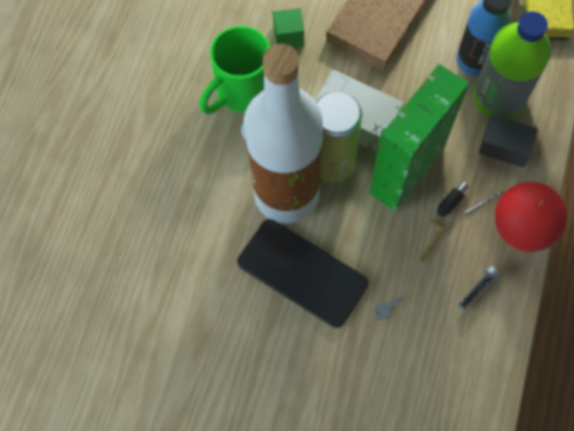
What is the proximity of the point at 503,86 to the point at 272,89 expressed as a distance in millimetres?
339

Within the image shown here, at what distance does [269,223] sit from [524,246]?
28.5 centimetres

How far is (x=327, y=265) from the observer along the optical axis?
0.934 meters

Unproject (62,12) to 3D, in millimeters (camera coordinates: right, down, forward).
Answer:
(-286, -257, 1063)

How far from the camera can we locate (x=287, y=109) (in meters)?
0.742

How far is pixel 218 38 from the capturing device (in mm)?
953

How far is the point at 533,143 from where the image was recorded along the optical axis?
95.3 cm

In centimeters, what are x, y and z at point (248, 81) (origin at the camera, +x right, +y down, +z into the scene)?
(-4.3, -15.2, 93.9)

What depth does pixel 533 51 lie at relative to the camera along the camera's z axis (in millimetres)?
879

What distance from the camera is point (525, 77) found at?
2.962 ft

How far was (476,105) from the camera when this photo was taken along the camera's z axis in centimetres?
100.8

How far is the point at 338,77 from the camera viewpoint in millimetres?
976

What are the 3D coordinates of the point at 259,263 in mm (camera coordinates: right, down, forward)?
(-31, 54, 936)

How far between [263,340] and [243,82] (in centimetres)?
28.9

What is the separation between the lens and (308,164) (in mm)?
822
